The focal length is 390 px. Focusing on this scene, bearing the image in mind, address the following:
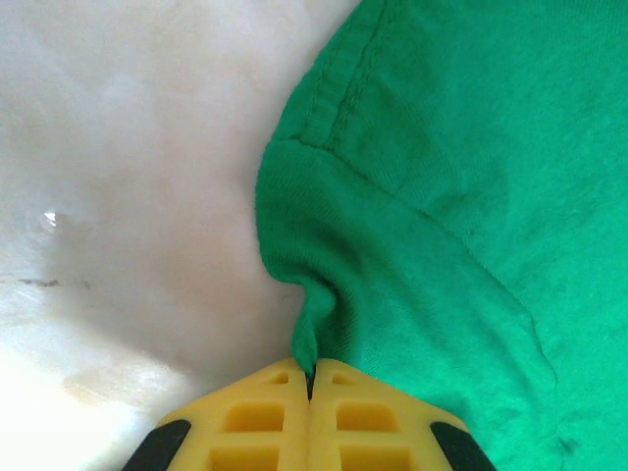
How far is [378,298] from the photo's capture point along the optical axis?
100mm

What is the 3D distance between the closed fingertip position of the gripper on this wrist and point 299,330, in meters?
0.013

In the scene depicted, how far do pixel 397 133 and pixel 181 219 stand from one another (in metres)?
0.051

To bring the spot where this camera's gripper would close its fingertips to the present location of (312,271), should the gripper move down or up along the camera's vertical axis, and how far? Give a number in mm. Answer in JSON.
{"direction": "up", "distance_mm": 27}

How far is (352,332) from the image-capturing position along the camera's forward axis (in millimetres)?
98

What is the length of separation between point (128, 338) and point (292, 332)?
4.0cm

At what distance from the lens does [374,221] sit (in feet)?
0.301

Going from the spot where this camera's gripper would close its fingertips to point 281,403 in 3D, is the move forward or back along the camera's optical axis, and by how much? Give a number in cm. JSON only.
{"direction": "back", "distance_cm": 2.2}

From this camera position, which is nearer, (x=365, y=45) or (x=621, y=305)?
(x=365, y=45)

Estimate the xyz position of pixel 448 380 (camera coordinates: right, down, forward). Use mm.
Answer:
(43, 44, 118)

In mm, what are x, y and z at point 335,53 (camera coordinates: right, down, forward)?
(6, -37, 77)

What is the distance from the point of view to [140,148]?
7.3 cm

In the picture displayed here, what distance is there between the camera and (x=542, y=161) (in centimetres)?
10.3

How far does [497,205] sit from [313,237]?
0.171ft

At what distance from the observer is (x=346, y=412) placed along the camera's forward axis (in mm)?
73

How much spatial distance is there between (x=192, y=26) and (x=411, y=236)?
6.7cm

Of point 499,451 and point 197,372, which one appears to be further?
point 499,451

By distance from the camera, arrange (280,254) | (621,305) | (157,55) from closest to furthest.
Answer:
(157,55)
(280,254)
(621,305)

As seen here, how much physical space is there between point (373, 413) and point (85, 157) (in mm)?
72

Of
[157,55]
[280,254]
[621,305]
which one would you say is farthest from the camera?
[621,305]

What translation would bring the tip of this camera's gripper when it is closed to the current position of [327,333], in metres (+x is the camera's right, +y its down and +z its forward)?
(0.004, -0.010, 0.005)

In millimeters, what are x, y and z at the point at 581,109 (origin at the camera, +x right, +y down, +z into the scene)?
(72, -34, 100)

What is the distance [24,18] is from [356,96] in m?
0.060

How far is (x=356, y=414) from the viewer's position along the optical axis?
0.073 metres

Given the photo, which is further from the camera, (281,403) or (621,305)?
(621,305)

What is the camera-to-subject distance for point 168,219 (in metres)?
0.080

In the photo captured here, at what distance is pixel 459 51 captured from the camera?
84 millimetres
